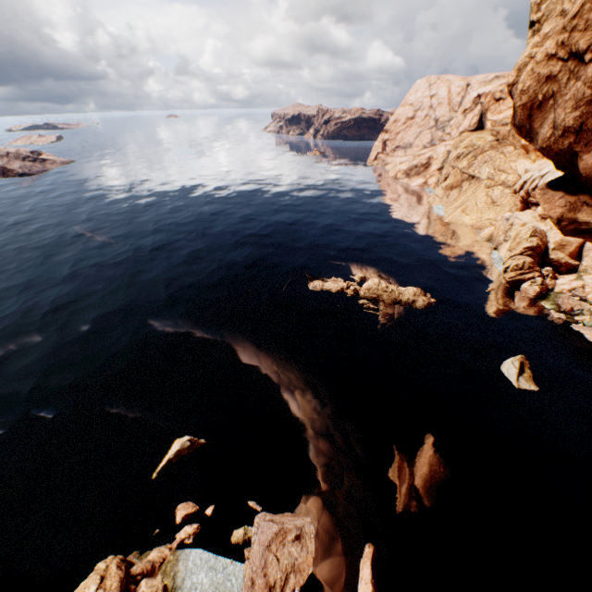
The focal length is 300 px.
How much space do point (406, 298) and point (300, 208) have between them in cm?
4272

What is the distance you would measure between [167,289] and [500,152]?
7500 cm

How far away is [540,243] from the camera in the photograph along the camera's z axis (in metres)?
41.3

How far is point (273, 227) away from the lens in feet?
212

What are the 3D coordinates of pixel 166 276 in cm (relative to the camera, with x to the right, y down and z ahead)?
(-2114, -324, 4816)

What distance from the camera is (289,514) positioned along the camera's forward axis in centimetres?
2027

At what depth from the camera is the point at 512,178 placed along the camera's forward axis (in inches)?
2454

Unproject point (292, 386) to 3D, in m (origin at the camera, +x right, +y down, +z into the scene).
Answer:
(-0.33, 9.18, 30.12)

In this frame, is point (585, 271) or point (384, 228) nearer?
point (585, 271)

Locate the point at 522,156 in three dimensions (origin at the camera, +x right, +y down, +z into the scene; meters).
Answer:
(48.21, -29.67, 63.09)

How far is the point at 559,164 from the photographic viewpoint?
1748cm

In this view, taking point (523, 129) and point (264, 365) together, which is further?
point (264, 365)

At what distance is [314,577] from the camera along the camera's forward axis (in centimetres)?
1838

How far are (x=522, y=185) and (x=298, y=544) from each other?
66082mm

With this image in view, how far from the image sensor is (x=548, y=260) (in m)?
42.2

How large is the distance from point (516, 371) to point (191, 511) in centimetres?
3233

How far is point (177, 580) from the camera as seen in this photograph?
18078 millimetres

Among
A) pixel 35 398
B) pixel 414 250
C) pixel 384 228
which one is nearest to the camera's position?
pixel 35 398

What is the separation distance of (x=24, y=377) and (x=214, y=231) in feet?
132

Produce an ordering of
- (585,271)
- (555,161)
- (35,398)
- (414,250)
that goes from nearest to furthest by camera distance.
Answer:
1. (555,161)
2. (35,398)
3. (585,271)
4. (414,250)

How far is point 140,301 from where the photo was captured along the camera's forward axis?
42594mm

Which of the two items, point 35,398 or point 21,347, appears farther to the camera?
point 21,347

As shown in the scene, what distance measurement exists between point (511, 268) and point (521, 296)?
419cm
